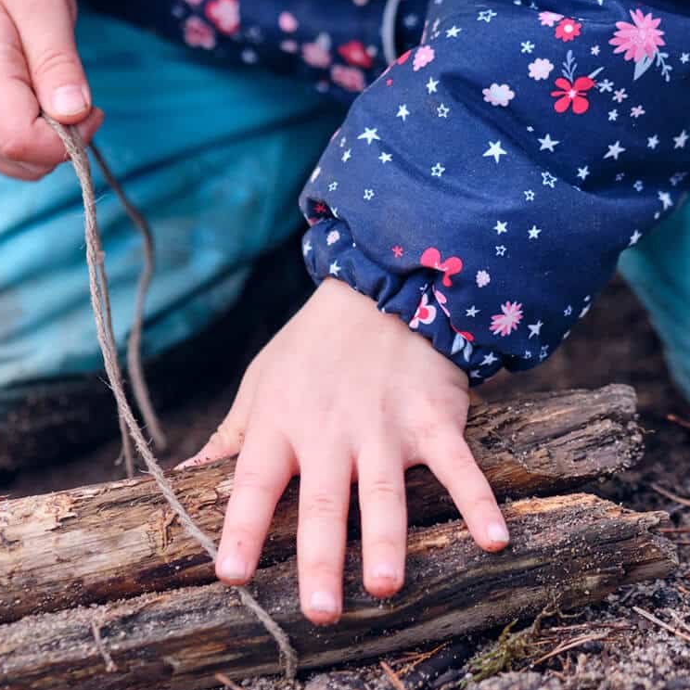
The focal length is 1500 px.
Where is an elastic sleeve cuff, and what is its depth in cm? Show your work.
Pixel: (395, 296)
Edge pixels: (307, 229), (498, 370)
Span in the image = √((498 − 307)² + (370 − 229)²) = 237 px
Actual span ≈ 8.7 cm
Distance from the camera = focal length × actual span / span in the image = 1500 × 8.7 / 237 = 55.1 cm
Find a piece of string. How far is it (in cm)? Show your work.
Pixel: (119, 391)
Edge pixels: (43, 115), (287, 676)
Span in the image = √((287 − 43)² + (676 − 115)²) = 612 px
Actual span ≈ 22.0 cm
Distance from the camera = focal length × actual span / span in the image = 1500 × 22.0 / 612 = 53.9 cm
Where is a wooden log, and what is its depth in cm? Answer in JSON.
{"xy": [145, 530], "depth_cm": 52.2}
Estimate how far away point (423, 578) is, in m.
0.51
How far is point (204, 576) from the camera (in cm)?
52.1
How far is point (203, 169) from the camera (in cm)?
79.7
